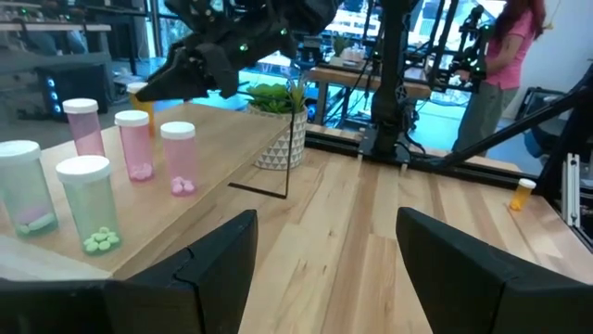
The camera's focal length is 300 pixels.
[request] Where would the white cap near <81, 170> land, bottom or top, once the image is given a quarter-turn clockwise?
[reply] Top
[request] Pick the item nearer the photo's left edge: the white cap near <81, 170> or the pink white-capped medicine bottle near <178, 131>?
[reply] The white cap
